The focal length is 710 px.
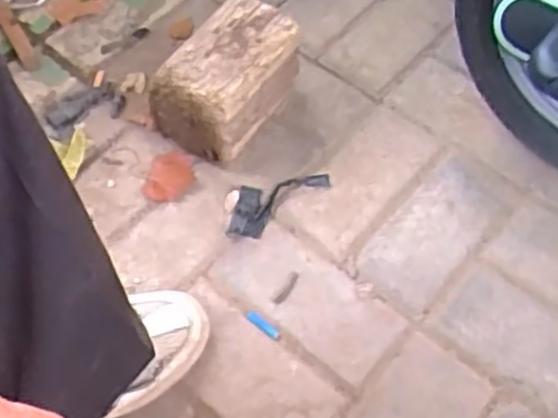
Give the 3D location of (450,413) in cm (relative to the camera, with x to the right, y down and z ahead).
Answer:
(15.9, 19.0, 66.4)

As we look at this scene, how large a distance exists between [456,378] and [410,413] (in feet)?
0.185

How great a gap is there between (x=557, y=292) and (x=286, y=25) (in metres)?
0.396

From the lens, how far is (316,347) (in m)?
0.698

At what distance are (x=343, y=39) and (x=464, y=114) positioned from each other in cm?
19.1

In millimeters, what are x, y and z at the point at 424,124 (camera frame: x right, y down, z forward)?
(174, -101, 856)

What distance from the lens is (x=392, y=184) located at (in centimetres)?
80.4

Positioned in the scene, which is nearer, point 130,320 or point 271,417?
point 130,320

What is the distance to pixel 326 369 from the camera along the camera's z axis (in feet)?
2.258

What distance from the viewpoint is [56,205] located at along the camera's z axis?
431 millimetres

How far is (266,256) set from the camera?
2.495 feet

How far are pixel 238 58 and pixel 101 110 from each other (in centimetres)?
22.4

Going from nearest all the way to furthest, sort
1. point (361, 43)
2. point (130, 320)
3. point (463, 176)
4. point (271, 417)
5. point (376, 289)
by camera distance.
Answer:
point (130, 320) → point (271, 417) → point (376, 289) → point (463, 176) → point (361, 43)

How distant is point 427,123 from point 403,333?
27.4 cm

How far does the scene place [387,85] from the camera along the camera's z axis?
0.896 m

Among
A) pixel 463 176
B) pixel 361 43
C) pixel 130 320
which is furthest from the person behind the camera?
pixel 361 43

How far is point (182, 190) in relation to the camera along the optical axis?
31.69 inches

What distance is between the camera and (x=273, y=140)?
0.843 meters

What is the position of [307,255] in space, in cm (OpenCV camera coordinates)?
(3.1, 5.0, 76.0)

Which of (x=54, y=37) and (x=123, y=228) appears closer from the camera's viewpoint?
(x=123, y=228)

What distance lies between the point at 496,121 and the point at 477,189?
10.4cm

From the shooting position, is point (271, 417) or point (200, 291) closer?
point (271, 417)

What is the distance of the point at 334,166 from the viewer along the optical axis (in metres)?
0.819
